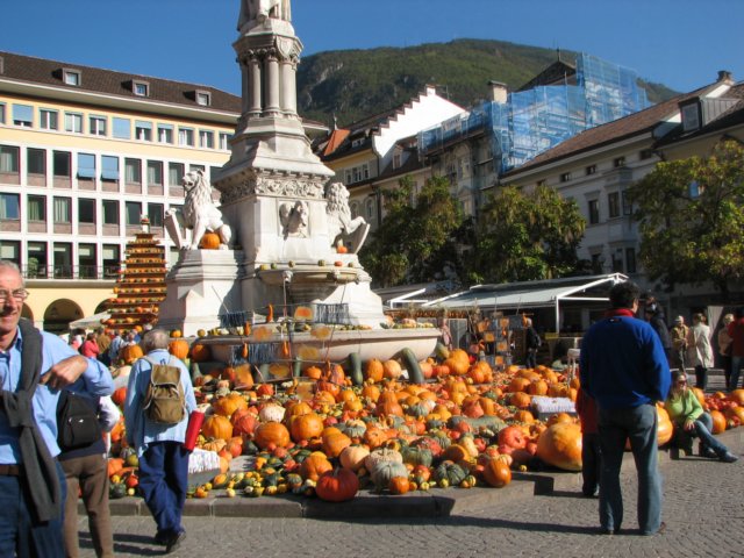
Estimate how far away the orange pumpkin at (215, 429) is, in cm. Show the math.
Edge pixels: (202, 428), (233, 428)
True span ≈ 35.9 cm
Apparent span = 233 - 202 = 31 px
Focal length ≈ 800 px
Distance = focal length * true span / apparent span = 800 * 35.9 / 31 = 926.5 cm
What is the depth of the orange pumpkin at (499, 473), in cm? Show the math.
Edge pixels: (497, 456), (497, 488)
True span ≈ 28.9 cm
Apparent span = 488 - 456 = 32 px
Distance = focal length * true span / apparent span = 800 * 28.9 / 32 = 722.5 cm
